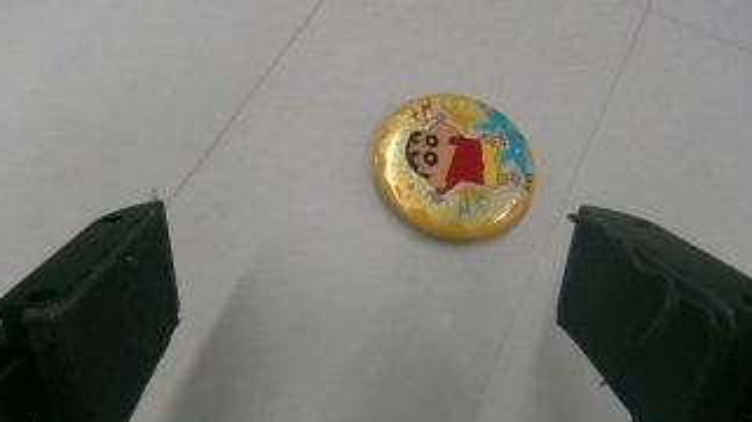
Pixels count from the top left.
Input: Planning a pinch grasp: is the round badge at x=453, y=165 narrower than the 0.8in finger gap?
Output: No.
